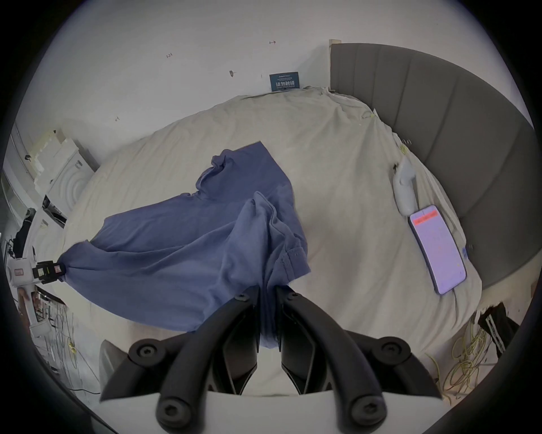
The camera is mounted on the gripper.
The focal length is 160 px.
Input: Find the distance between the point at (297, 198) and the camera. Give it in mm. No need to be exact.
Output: 294 mm
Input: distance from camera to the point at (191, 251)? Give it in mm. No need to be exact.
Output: 245 mm
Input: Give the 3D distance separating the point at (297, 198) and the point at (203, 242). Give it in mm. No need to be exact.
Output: 183 mm
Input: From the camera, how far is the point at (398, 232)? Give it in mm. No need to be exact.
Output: 222 mm
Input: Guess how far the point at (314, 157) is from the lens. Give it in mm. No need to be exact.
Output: 339 mm
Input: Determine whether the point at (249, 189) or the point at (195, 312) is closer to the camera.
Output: The point at (195, 312)
